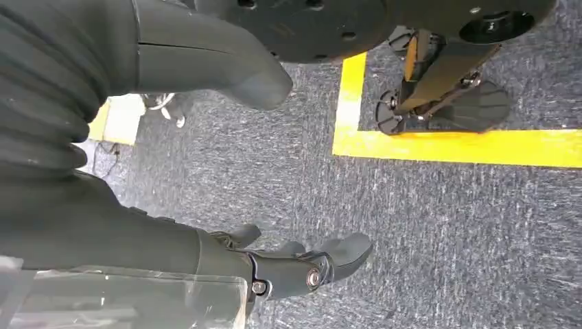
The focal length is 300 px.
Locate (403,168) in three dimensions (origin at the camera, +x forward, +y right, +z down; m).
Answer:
(0.633, 0.240, 0.005)

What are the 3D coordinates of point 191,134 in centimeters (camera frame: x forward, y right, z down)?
(113.8, -38.3, -12.3)

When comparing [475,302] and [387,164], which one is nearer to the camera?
[475,302]

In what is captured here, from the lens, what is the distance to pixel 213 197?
3.328ft

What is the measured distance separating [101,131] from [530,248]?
1596 mm

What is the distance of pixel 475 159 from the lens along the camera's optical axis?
0.55 meters

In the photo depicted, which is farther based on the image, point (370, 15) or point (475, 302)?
point (475, 302)

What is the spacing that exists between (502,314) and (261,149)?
674mm

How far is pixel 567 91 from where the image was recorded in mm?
484

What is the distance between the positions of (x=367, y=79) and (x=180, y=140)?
2.576ft

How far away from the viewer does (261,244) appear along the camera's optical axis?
0.86m

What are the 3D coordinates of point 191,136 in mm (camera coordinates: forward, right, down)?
(1136, -385, -115)

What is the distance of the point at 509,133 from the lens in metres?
0.53

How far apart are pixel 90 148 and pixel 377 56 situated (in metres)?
1.79

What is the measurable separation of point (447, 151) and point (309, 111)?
36.1cm

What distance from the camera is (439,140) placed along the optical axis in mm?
596

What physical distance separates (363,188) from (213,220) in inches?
21.56

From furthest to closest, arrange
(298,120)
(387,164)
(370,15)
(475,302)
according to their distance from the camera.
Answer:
(298,120)
(387,164)
(475,302)
(370,15)

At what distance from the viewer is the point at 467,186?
1.824 ft

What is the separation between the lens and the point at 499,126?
1.759 feet

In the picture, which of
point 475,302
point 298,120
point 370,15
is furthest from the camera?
point 298,120

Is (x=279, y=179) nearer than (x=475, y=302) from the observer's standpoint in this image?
No

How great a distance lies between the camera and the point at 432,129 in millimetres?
597
